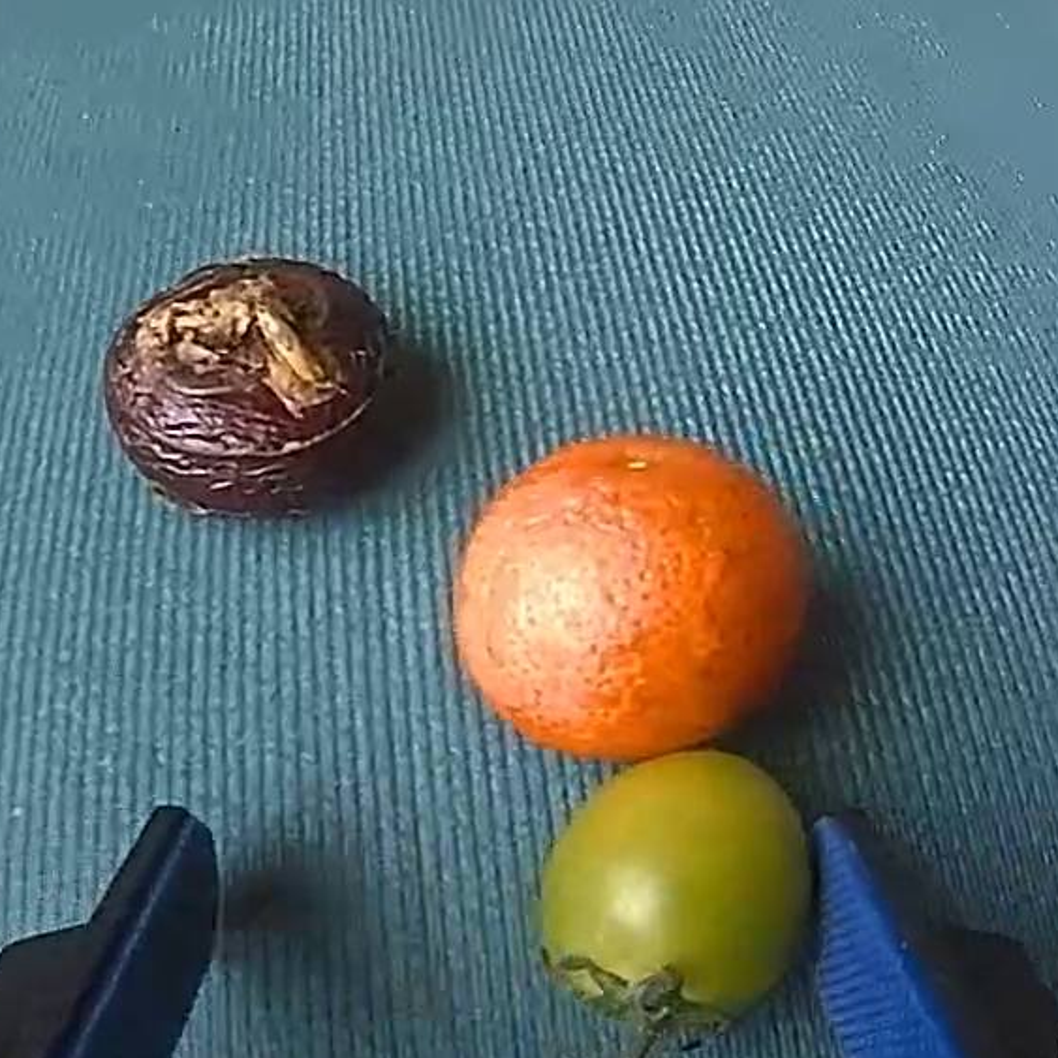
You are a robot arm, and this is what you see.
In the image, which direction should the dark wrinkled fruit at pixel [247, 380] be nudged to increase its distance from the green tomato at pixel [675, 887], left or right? Left.
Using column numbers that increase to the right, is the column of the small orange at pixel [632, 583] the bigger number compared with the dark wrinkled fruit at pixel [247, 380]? Yes.
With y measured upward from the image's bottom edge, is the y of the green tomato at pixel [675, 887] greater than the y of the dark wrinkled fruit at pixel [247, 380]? No.
